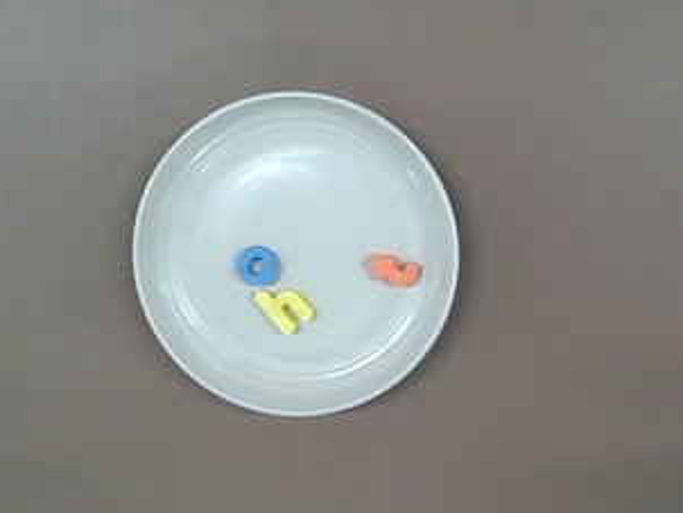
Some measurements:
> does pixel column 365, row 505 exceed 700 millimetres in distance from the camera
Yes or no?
no
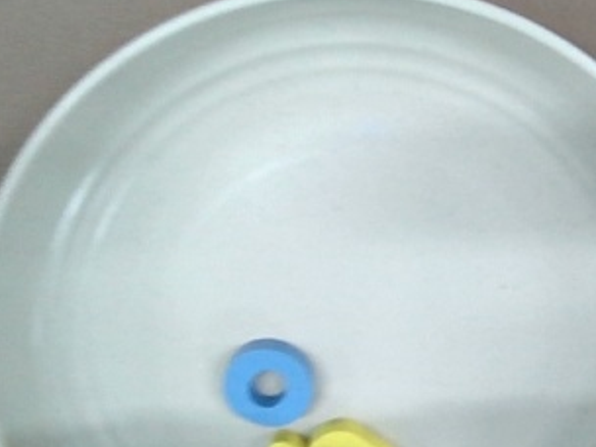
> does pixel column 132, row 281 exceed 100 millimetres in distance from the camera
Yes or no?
yes
